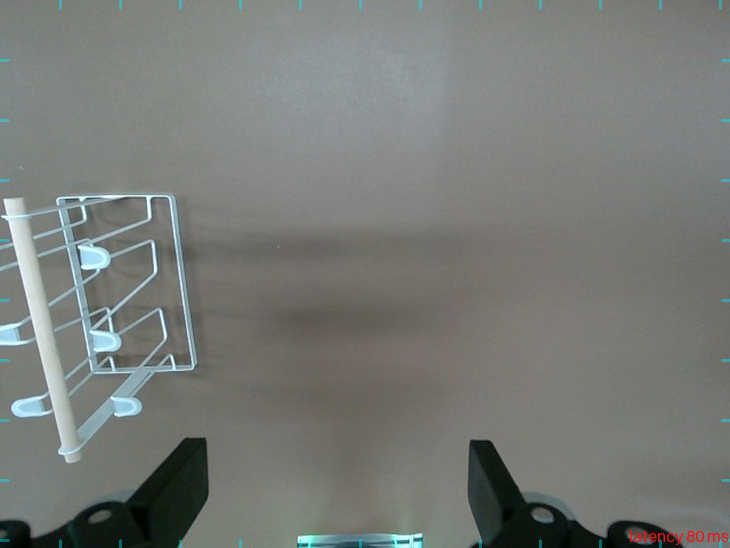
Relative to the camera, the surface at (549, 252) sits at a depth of 21.9 inches.
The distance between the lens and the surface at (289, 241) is 21.2 inches.
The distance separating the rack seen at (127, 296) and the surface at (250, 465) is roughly 11.8 inches.
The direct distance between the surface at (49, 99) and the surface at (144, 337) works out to 11.5 inches.
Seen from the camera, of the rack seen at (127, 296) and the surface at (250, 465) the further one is the surface at (250, 465).
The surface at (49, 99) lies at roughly 18.9 inches from the camera.
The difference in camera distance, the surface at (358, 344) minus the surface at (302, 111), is 3.5 inches.
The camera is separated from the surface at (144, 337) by 22.4 inches.
